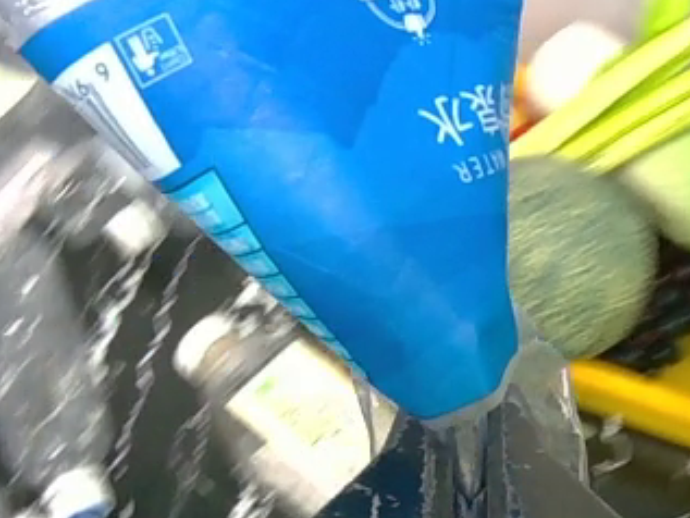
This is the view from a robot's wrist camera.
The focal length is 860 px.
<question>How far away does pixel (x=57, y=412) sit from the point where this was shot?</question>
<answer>about 59.0 centimetres</answer>
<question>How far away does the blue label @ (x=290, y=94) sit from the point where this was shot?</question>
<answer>about 10.2 centimetres</answer>
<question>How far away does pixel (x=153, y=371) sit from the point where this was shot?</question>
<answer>about 60.2 centimetres</answer>
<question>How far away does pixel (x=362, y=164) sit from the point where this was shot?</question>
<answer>about 10.4 centimetres</answer>
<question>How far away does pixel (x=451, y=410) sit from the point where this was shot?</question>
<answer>about 11.1 centimetres</answer>
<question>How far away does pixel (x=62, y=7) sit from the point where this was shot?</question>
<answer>about 10.4 centimetres</answer>
